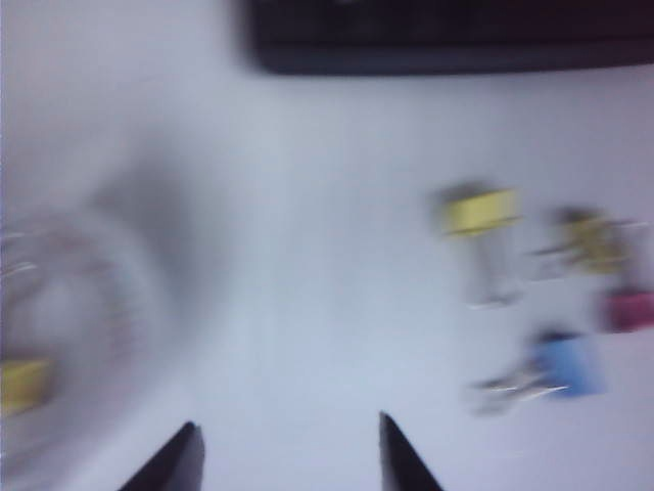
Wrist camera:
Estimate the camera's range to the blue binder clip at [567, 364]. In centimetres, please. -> 20.0cm.
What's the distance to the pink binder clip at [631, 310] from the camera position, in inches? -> The camera is 8.3in from the pink binder clip at [631, 310].
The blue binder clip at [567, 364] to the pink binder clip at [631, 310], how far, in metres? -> About 0.041m, straight-line.
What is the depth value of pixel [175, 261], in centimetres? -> Around 17.5cm.
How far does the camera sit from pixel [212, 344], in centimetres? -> Pixel [212, 344] sits about 17.5cm away.
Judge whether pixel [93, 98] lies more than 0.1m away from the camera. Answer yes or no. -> Yes.
